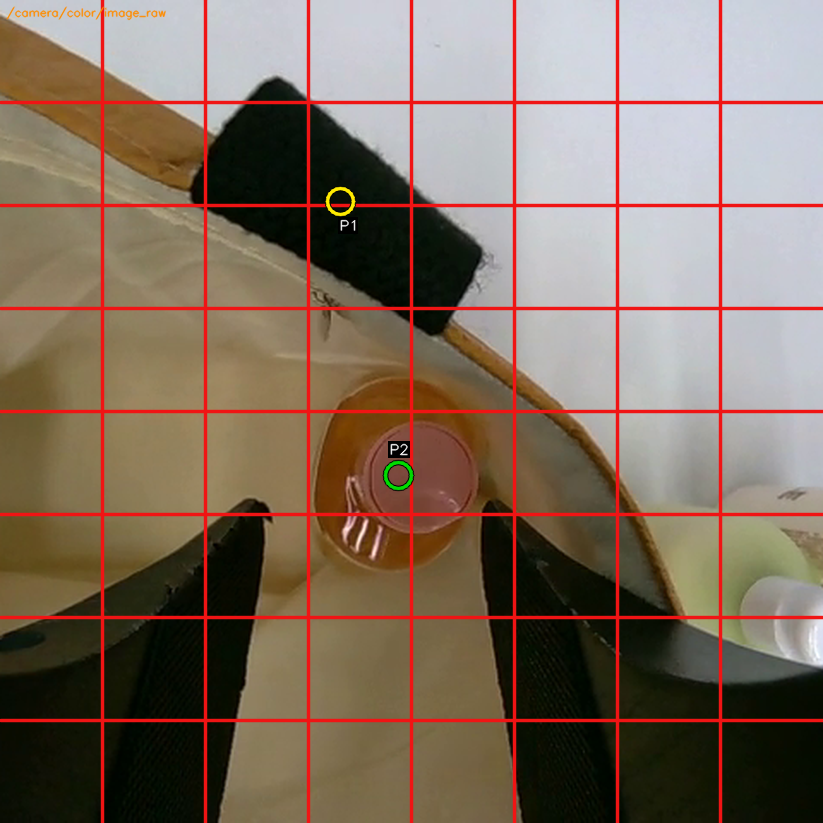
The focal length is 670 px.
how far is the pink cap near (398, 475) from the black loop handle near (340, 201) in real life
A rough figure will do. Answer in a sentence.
Between the black loop handle near (340, 201) and the pink cap near (398, 475), the distance is 0.11 m.

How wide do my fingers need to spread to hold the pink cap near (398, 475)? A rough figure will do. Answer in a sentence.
In reality, the pink cap near (398, 475) is 0.03 m wide.

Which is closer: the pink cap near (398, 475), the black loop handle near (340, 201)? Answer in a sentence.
Between the pink cap near (398, 475) and the black loop handle near (340, 201), the one that comes first in depth is the black loop handle.

